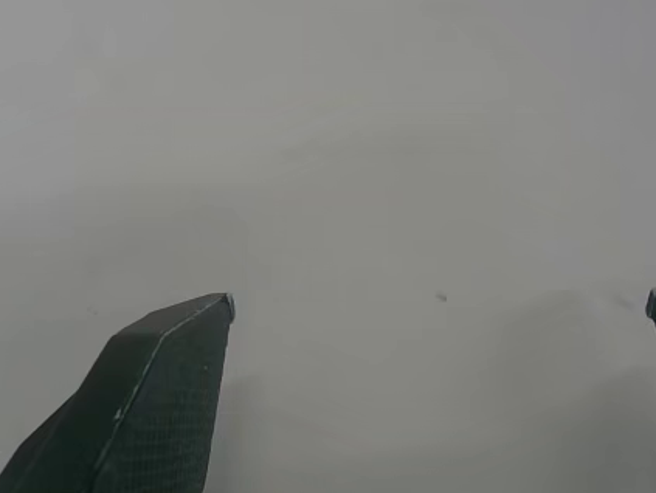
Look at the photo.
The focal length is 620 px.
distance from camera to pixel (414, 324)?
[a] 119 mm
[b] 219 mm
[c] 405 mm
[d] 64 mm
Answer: [a] 119 mm
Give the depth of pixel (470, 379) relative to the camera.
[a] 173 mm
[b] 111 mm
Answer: [b] 111 mm
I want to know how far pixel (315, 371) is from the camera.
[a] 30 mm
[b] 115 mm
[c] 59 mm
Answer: [b] 115 mm
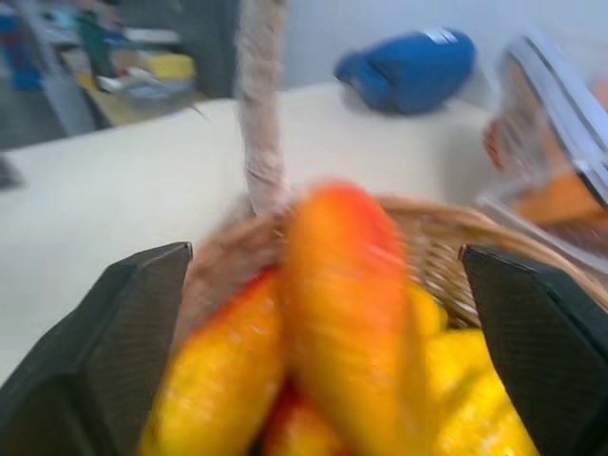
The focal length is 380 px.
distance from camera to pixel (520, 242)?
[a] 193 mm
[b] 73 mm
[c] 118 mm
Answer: [a] 193 mm
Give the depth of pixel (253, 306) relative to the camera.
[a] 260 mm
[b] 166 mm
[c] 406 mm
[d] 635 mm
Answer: [b] 166 mm
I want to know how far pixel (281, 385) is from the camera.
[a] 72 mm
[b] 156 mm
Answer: [b] 156 mm
